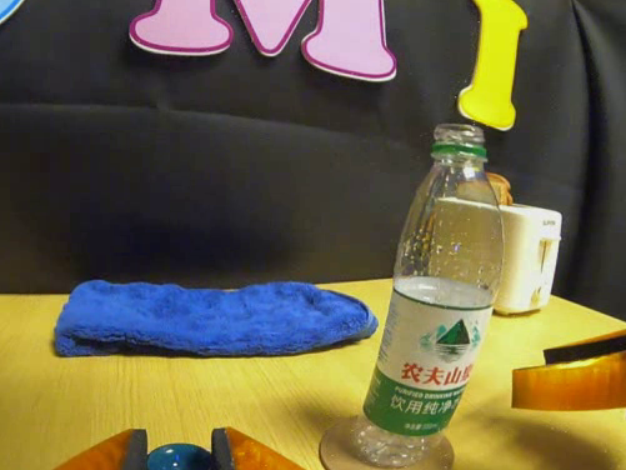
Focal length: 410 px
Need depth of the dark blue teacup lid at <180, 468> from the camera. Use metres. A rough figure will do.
0.11 metres.
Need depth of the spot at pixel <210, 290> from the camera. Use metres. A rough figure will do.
0.52 metres.
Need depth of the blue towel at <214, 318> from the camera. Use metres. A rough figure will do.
0.43 metres.
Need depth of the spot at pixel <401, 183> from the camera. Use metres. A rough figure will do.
0.60 metres.
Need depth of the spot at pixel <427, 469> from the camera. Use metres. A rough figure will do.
0.21 metres.
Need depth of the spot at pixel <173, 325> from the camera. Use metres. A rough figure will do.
0.39 metres.
